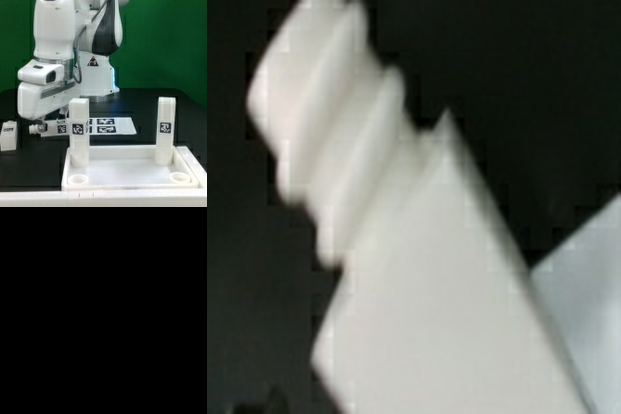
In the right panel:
Say which is more distant from the camera: the surface at (235, 182) or the surface at (309, 163).
the surface at (235, 182)
How far back from the lens is the loose leg at (424, 269)? Round it.
around 8 centimetres
Work out how far the surface at (526, 61) is from the camera's viewpoint. Round it.
around 10 centimetres
Where along the depth axis is the surface at (460, 108), counting from the camera? Round it.
around 10 centimetres
What's the distance from my viewpoint to the surface at (581, 141)? Round it.
around 10 centimetres
What's the distance between the surface at (581, 141) and the loose leg at (424, 269)? Round it.
around 4 centimetres
